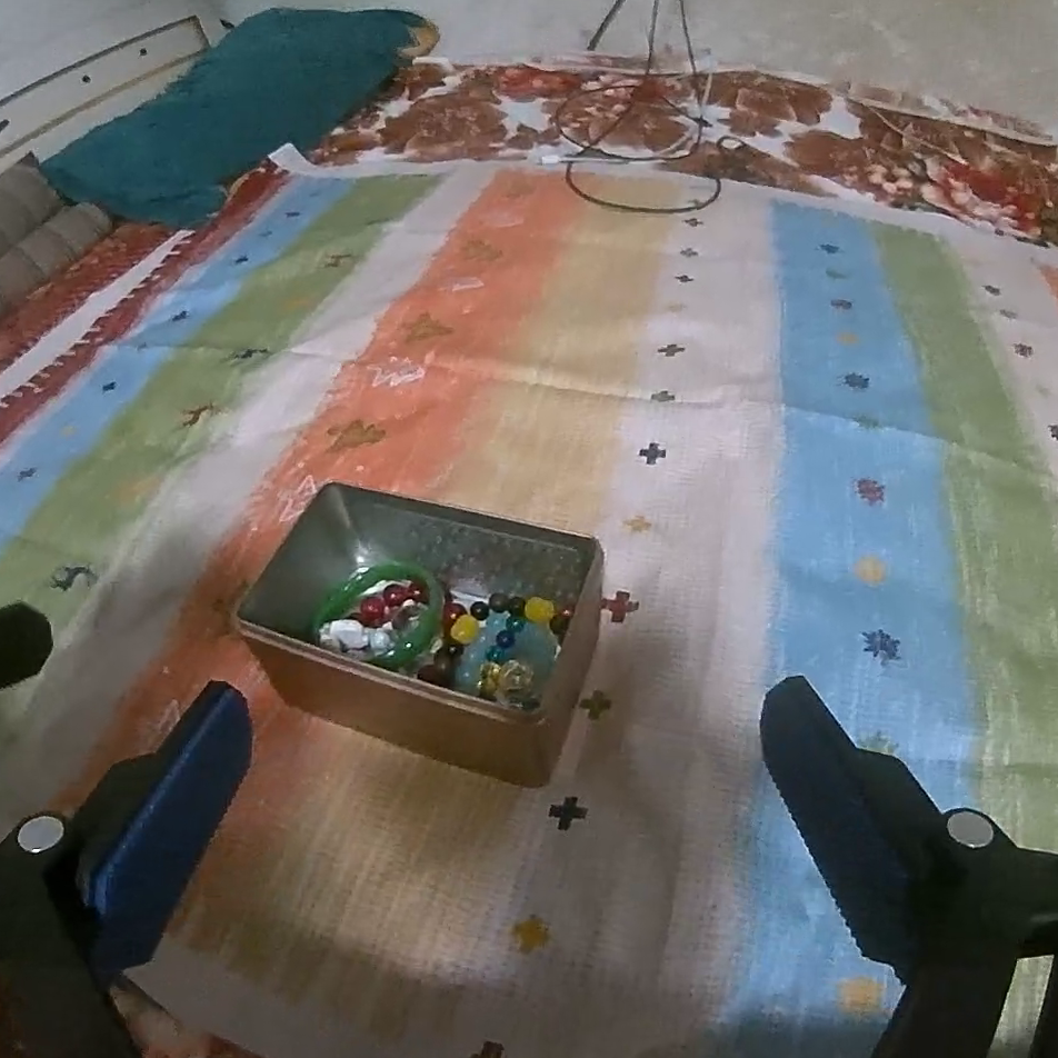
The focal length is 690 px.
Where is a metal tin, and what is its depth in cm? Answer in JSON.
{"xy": [349, 528], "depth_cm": 34.6}
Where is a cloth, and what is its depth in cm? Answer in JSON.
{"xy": [293, 71], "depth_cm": 84.8}
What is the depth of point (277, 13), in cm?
95.7
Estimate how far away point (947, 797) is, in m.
0.251
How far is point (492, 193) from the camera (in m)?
0.705
